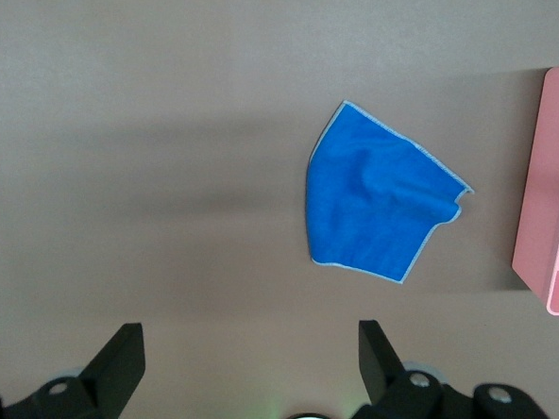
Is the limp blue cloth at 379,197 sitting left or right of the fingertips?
Right.
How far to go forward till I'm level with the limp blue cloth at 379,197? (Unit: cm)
Approximately 36.5 cm.
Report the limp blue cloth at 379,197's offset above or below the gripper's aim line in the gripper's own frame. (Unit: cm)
Up 1.2 cm.
